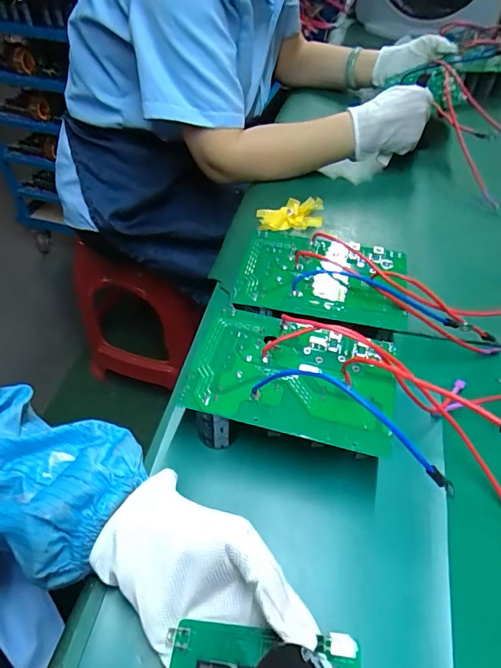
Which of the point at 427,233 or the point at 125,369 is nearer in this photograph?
the point at 427,233

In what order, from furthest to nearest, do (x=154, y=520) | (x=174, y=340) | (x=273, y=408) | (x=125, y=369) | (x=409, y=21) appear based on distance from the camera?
(x=409, y=21)
(x=125, y=369)
(x=174, y=340)
(x=273, y=408)
(x=154, y=520)

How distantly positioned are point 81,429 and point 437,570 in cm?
27.7

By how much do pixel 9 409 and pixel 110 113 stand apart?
0.552 metres

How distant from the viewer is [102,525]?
284 millimetres

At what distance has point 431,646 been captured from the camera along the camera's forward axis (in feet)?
0.915

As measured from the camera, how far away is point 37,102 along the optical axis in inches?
50.73

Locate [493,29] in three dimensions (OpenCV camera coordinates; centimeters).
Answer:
(53.5, -66.9, 97.0)

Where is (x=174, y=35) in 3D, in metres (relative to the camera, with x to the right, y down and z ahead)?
(-0.095, -0.372, 0.550)

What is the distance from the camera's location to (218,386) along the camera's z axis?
33.8 cm

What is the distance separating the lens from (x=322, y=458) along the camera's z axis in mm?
363

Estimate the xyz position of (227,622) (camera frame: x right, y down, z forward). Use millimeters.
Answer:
(-14, 169, 259)

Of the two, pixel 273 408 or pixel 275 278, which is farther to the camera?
pixel 275 278

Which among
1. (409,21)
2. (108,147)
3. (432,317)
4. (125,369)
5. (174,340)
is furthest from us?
(409,21)

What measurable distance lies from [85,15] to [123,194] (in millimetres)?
248

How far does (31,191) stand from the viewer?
5.149ft

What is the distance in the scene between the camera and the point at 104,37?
62.9 cm

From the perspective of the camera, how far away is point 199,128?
1.954 ft

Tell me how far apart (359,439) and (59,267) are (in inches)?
63.34

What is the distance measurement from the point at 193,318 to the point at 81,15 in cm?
56.0

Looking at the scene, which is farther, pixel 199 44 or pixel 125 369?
pixel 125 369

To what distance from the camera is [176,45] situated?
21.78 inches

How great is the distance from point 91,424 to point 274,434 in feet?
0.481
